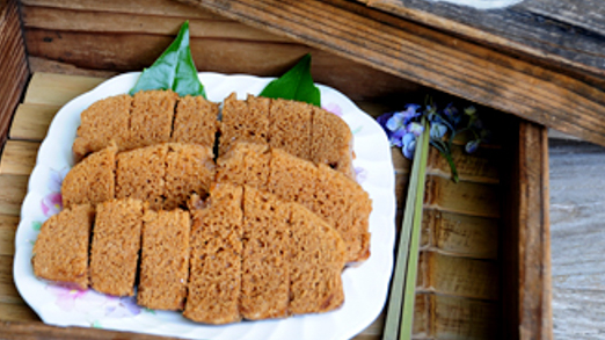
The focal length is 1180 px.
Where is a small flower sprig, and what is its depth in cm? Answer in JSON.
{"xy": [441, 129], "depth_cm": 75.8}
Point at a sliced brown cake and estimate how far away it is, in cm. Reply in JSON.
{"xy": [216, 258], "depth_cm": 66.1}
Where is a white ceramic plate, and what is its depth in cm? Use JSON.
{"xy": [169, 320], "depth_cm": 66.4}
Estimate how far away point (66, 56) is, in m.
0.818
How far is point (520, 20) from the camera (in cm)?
67.3
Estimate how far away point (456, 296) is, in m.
0.687
